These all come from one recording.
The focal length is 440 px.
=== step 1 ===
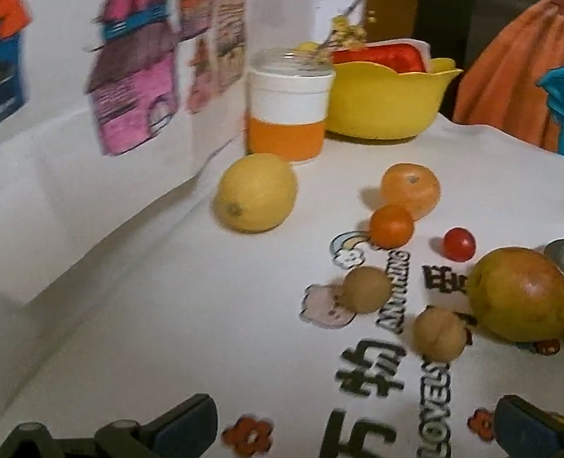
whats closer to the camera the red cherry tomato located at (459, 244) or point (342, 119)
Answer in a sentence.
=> The nearer to the camera, of the red cherry tomato located at (459, 244) and point (342, 119), is the red cherry tomato located at (459, 244).
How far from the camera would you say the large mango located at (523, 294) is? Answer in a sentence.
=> The camera sees the large mango located at (523, 294) at a depth of 0.194 m.
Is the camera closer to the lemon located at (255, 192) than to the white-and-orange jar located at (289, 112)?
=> Yes.
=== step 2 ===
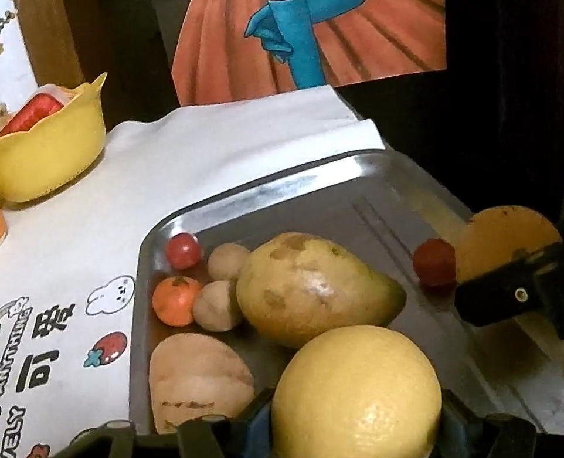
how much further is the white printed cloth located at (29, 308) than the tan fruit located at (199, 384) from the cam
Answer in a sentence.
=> Along the optical axis, the white printed cloth located at (29, 308) is offset behind the tan fruit located at (199, 384) by 0.150 m.
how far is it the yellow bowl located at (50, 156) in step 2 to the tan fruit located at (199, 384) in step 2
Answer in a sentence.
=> The distance separating the yellow bowl located at (50, 156) in step 2 and the tan fruit located at (199, 384) in step 2 is roughly 0.414 m.
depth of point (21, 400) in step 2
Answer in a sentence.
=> The distance from the camera to point (21, 400) in step 2 is 0.217 m.
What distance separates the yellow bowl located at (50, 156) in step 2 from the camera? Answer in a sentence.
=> The depth of the yellow bowl located at (50, 156) in step 2 is 0.452 m.
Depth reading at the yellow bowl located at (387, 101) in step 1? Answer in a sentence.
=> The z-distance from the camera to the yellow bowl located at (387, 101) in step 1 is 0.448 m.
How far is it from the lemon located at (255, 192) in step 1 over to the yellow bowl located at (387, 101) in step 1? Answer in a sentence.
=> The real-world distance between the lemon located at (255, 192) in step 1 and the yellow bowl located at (387, 101) in step 1 is approximately 0.232 m.
